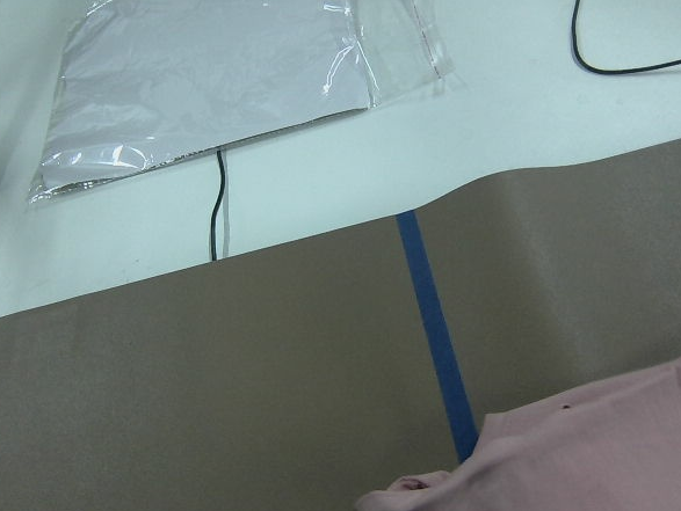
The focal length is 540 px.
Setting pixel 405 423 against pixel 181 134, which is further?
pixel 181 134

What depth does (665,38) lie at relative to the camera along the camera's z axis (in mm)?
448

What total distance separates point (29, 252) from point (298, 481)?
1.283 feet

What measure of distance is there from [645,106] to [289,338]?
1.112 feet

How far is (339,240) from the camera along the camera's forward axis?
29.0 cm

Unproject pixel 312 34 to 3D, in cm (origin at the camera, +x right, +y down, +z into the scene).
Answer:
(-2.8, -22.5, 54.9)

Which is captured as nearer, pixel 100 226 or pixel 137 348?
pixel 137 348

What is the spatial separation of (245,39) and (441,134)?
0.251 meters

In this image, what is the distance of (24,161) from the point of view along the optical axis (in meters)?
0.567

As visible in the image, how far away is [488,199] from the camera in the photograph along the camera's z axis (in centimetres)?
27.5

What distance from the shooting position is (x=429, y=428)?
0.749 feet

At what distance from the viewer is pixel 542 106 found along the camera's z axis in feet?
1.449

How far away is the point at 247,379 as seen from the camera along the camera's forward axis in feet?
0.855

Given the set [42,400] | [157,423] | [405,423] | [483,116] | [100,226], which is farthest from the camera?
[100,226]

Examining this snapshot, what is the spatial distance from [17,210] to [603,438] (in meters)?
0.543

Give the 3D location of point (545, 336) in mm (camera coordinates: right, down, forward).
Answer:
(90, 36, 237)

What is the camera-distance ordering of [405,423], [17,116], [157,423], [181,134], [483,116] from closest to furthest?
[405,423] → [157,423] → [483,116] → [181,134] → [17,116]

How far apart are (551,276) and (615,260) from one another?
0.029 metres

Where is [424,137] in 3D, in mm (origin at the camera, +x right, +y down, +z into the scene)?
(70, -99, 454)

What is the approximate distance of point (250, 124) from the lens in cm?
50.8

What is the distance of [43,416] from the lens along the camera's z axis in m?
0.277

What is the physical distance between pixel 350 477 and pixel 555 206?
6.35 inches
